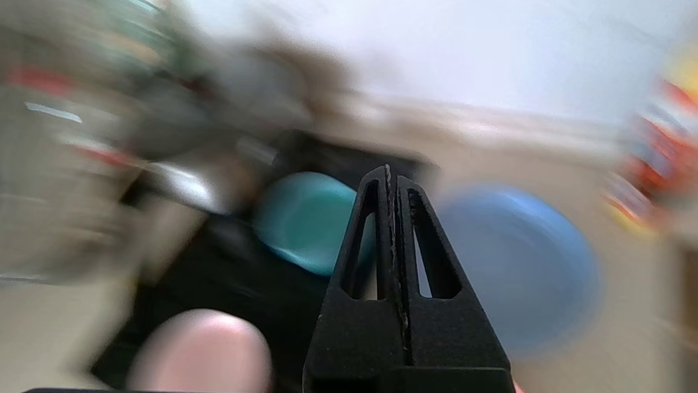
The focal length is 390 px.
Operator: depth from camera for pixel x=267, y=158
Measure in cm.
Robot: 57 cm
Operator: Of pixel x=241, y=196 and pixel x=510, y=302, which lies nearer to the camera?
Robot: pixel x=510, y=302
Operator: Estimate the distance from the camera to pixel x=548, y=237. Measure in cm.
Robot: 45 cm
Operator: What's the distance to pixel x=561, y=273 from the camera position? Measure in cm.
Robot: 42 cm
Operator: Tell me how far into the scene pixel x=166, y=243 sits, measured from the camera. Measure in cm.
Robot: 54 cm
Operator: How far is pixel x=548, y=237 from pixel x=272, y=169? Measure in cm.
Robot: 38 cm
